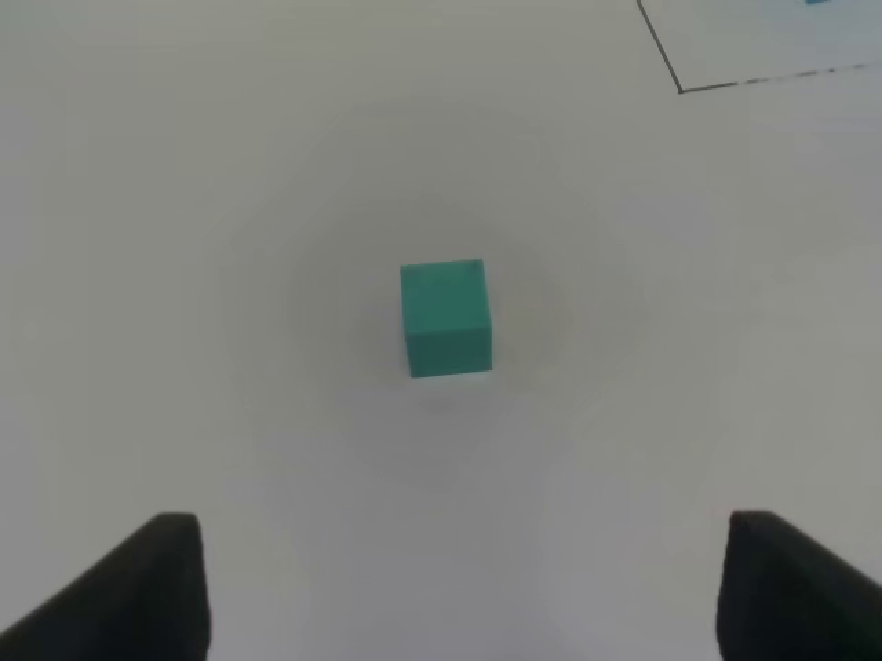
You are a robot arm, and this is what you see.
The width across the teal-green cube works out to 4.0 cm.
